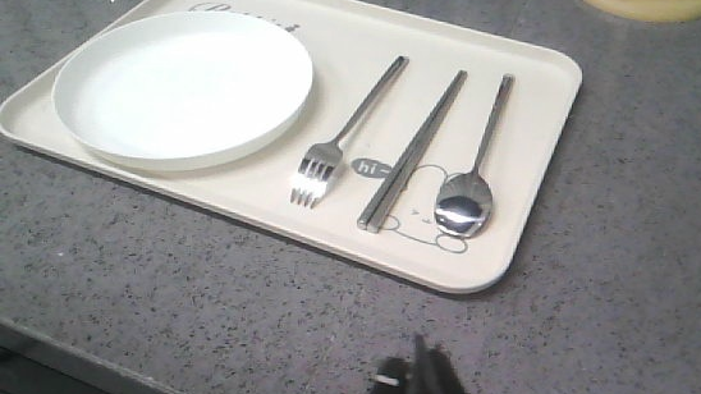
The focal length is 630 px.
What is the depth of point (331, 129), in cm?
46.6
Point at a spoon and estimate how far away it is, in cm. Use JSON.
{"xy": [464, 204], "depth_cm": 41.1}
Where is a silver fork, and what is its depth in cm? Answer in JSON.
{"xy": [322, 156], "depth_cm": 42.3}
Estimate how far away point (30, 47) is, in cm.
52.5
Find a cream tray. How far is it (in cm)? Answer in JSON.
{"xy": [351, 37], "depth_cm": 54.7}
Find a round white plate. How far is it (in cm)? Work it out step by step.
Pixel: (183, 91)
Edges: (53, 90), (308, 90)
Apparent size = 308 - 53 = 255 px
Actual size: about 18.2 cm
Depth = focal length * actual size / apparent size = 630 * 18.2 / 255 = 45.0 cm
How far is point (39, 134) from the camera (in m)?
0.45
